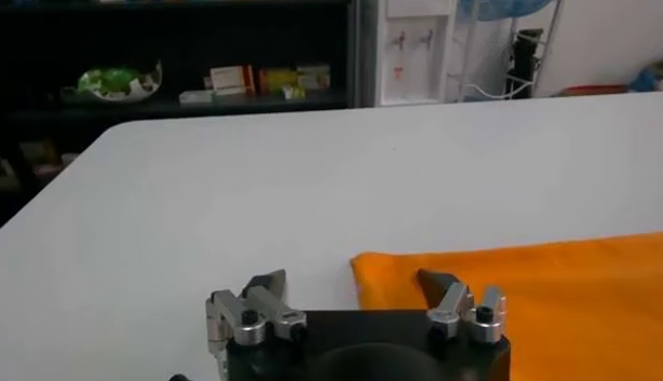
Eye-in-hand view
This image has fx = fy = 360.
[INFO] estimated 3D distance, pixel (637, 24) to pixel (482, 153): 209.7 centimetres
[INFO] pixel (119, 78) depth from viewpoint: 140.1 centimetres
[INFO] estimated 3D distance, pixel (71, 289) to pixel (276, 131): 25.7 centimetres
